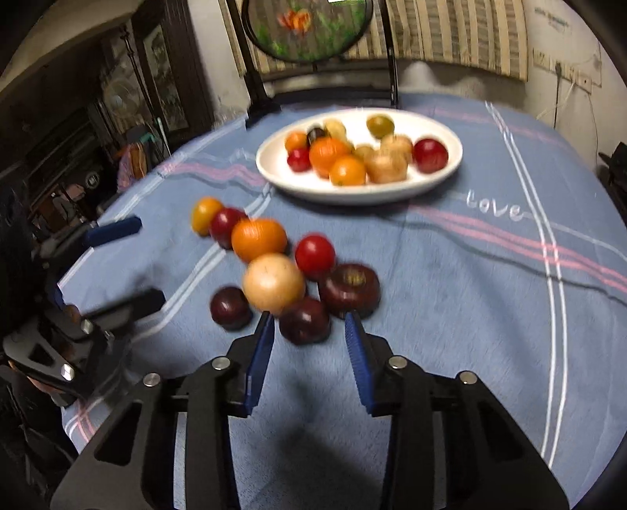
Depth of the dark plum located at (x=305, y=321) from the viewer? Tell me briefly. Don't guess: give "absent" if it isn't shown.
5.3 inches, roughly.

Depth reading at the table located at (x=451, y=314)? Answer in a sentence. Don't guess: give "absent" if it isn't shown.
The table located at (x=451, y=314) sits about 5.3 inches away.

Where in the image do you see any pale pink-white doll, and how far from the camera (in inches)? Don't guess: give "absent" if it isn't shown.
absent

